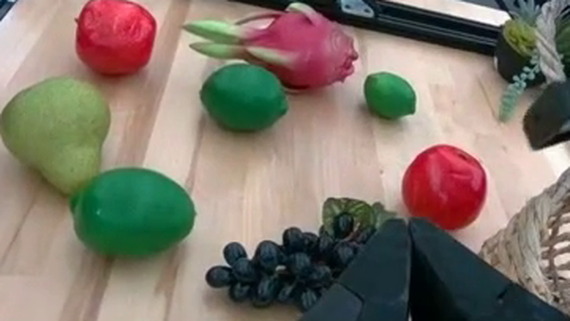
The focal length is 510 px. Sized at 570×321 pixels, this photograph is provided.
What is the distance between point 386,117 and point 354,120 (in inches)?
1.70

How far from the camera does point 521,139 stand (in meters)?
0.631

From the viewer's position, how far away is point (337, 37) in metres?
0.563

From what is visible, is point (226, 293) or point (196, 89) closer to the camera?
point (226, 293)

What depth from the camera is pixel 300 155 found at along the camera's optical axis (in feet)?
1.738

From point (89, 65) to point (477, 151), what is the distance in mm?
438

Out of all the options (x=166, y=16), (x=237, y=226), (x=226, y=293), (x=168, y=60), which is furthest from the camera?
(x=166, y=16)

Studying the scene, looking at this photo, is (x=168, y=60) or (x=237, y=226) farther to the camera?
(x=168, y=60)

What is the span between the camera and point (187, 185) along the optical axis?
1.561 ft

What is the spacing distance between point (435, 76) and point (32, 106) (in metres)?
0.496

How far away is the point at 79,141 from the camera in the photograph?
42.8 centimetres

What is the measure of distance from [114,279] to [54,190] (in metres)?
0.100

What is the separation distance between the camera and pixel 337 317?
6.4cm

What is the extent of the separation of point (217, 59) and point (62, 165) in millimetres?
249

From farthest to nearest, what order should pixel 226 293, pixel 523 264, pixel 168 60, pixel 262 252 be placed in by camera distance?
pixel 168 60 → pixel 226 293 → pixel 262 252 → pixel 523 264

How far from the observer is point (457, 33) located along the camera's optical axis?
763mm

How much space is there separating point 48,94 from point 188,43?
0.237m

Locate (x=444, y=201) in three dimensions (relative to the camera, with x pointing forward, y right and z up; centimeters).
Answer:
(45.0, 14.5, -3.7)

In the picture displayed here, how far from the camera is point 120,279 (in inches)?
15.74

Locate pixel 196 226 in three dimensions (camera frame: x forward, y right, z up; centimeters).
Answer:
(44.5, -7.2, -5.6)

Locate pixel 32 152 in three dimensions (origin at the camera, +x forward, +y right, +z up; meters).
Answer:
(0.420, -0.192, 0.006)

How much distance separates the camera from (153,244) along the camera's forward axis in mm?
388
